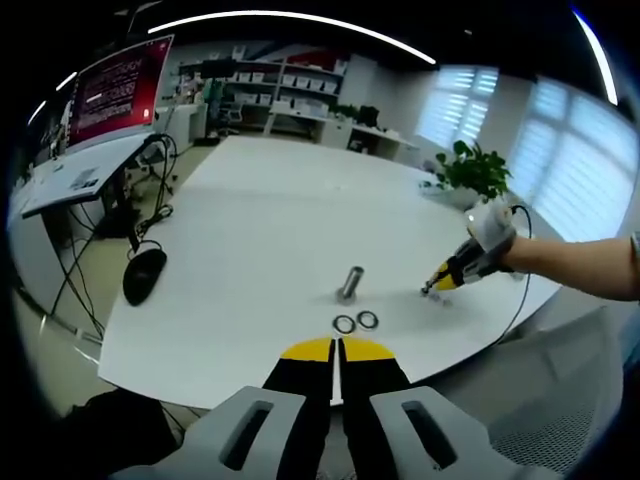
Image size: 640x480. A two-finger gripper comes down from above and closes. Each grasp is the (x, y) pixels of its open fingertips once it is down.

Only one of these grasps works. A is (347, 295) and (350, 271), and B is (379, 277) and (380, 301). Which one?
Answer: A

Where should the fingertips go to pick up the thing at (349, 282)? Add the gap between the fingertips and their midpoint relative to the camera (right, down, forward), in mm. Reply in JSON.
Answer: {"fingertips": [[336, 282], [366, 284]], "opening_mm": 50, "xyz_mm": [29, 60, 321]}

